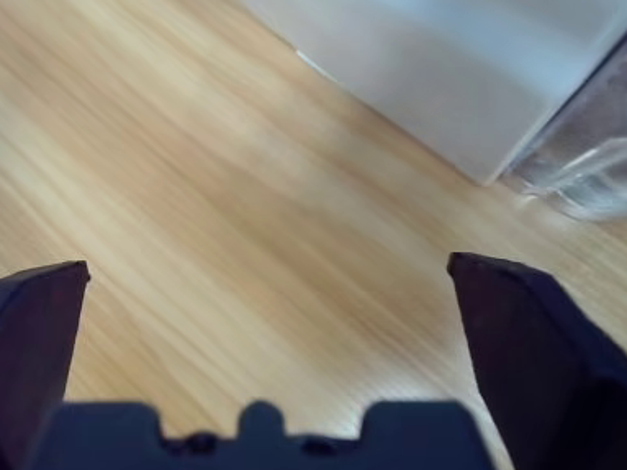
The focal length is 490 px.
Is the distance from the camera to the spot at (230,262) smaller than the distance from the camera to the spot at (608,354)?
no

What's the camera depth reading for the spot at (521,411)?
0.093 m

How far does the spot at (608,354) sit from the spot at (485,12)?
0.075 m

